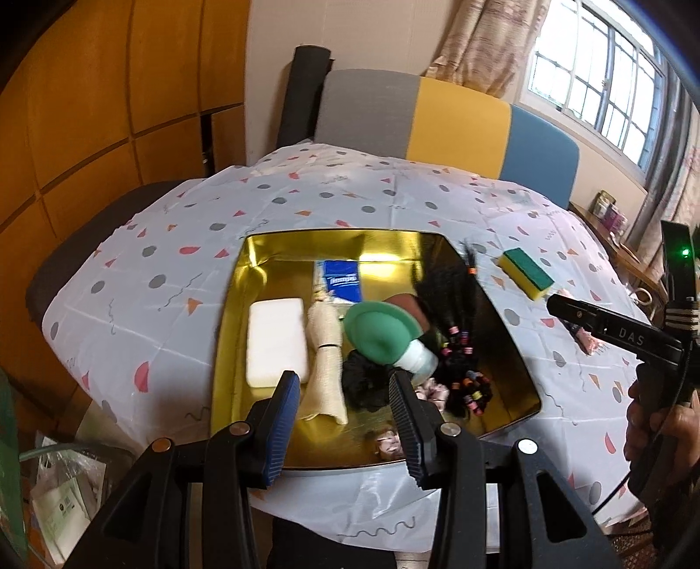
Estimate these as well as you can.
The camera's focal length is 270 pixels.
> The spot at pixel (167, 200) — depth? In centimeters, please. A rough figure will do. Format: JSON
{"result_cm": 52}
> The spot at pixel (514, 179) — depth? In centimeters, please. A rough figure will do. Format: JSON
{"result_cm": 83}
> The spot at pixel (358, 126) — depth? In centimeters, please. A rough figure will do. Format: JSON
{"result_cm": 88}
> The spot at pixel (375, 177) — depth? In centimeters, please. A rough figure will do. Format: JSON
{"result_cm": 62}
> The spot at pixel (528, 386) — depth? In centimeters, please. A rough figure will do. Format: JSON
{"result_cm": 20}
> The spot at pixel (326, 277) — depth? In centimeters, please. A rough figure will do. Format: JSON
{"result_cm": 30}
